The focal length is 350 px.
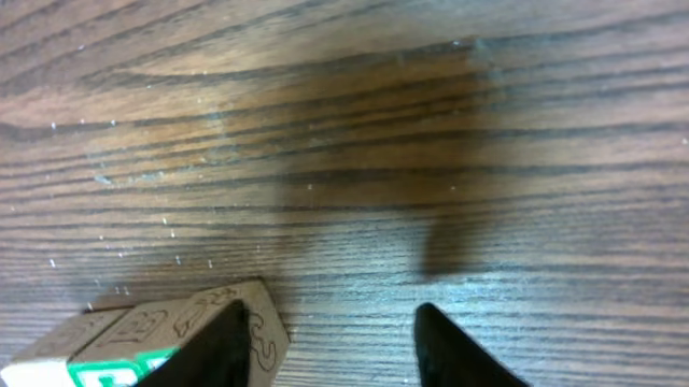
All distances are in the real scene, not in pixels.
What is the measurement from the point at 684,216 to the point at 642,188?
1.3cm

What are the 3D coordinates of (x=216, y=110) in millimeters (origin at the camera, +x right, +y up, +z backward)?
(-37, 24, -103)

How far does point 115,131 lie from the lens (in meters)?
0.113

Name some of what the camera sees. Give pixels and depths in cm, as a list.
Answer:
- end block (258, 321): 11.4 cm

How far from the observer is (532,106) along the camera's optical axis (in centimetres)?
8.6

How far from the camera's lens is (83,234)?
0.131 metres

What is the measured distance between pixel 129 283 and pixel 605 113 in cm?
16.3

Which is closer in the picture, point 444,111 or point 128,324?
point 444,111

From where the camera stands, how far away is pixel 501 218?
0.096 metres

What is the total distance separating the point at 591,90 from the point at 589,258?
4.5 centimetres

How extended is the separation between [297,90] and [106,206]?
0.275ft

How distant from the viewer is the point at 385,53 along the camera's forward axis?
89 millimetres

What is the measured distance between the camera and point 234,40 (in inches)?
3.76

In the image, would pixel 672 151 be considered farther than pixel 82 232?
No

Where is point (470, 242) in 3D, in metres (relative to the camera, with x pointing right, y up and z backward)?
(0.037, -0.014, -0.101)

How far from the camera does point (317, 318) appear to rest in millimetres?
121

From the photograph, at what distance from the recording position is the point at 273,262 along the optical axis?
0.117m
